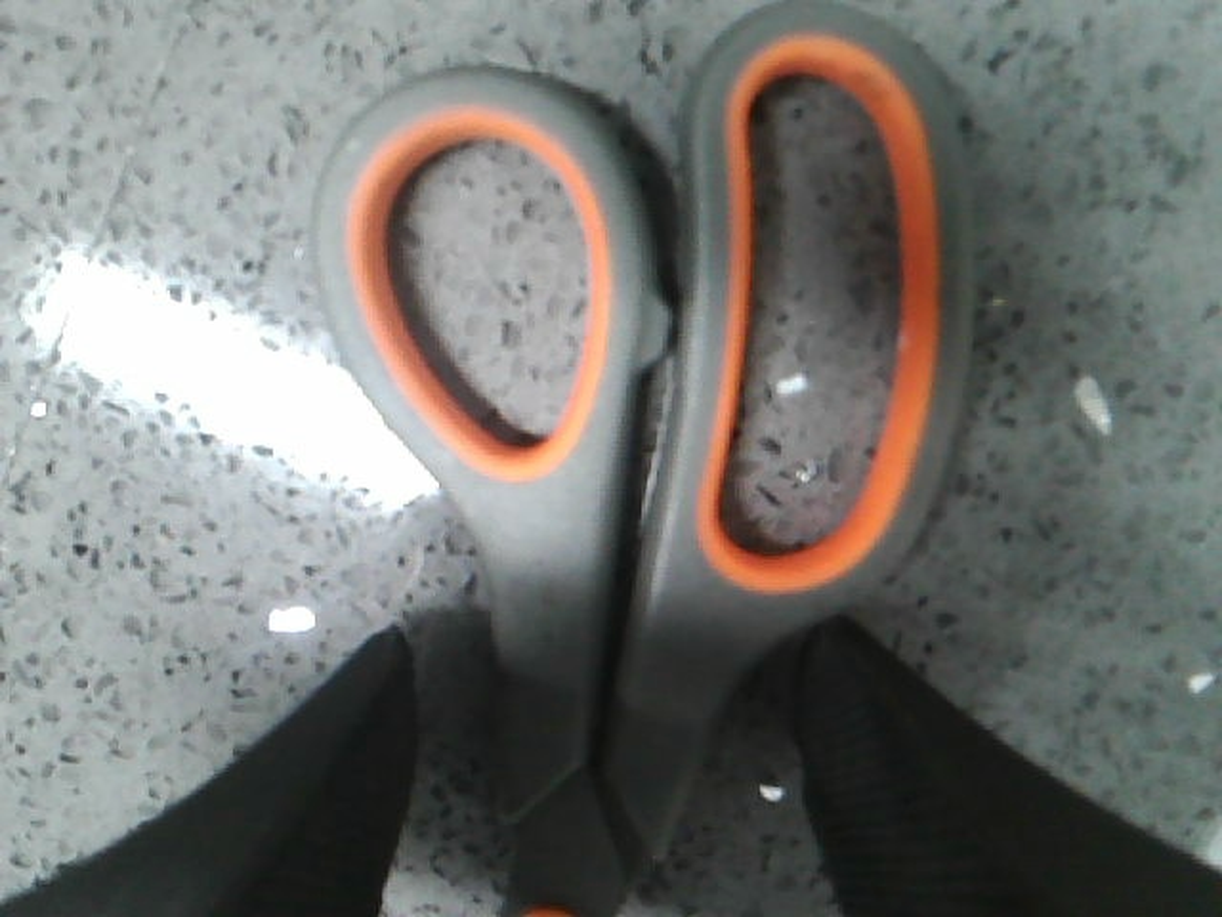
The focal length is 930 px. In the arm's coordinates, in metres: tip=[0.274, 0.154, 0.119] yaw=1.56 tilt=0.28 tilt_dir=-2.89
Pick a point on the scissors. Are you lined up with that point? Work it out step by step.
Scissors: at (625, 640)
Going straight down, the gripper lands at: (624, 690)
Offset right in the picture ≈ 0.000 m
Offset up in the picture ≈ 0.005 m
Picture right, in the arm's axes = (cos(yaw), sin(yaw)) = (cos(1.56), sin(1.56)) = (0.011, 1.000)
Picture up, in the arm's axes = (-sin(yaw), cos(yaw)) = (-1.000, 0.011)
Move = offset right · picture right + offset up · picture up = 0.000 · (0.011, 1.000) + 0.005 · (-1.000, 0.011) = (-0.005, 0.000) m
Target = tip + move = (0.274, 0.154) + (-0.005, 0.000) = (0.269, 0.154) m
Distance to move = √((-0.005)² + 0.000²) = 0.005 m
Lined up (within 0.02 m)? 0.005 < 0.02, so yes
